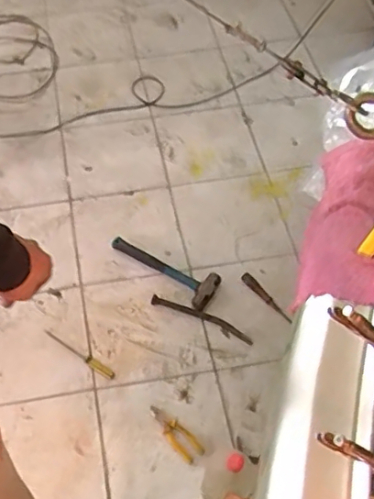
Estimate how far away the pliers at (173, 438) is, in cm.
136.0
